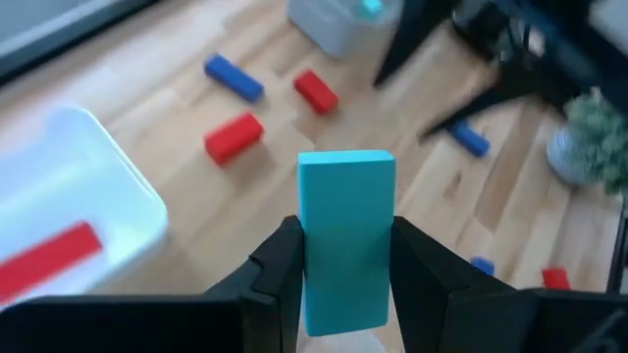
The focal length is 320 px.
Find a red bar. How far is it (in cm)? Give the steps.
Position in the image: (49, 257)
Edges: (35, 244), (52, 277)
Size in pixels = sqrt((52 - 35)^2 + (277 - 244)^2) = 37 px
Actual size: about 3.4 cm
Distance = focal length * actual size / size in pixels = 320 * 3.4 / 37 = 29.4 cm
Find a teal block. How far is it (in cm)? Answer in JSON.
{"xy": [345, 240], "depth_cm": 9.9}
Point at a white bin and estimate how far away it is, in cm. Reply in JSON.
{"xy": [108, 196], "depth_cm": 31.7}
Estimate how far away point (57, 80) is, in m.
0.343
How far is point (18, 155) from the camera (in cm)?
30.8
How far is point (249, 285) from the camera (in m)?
0.062
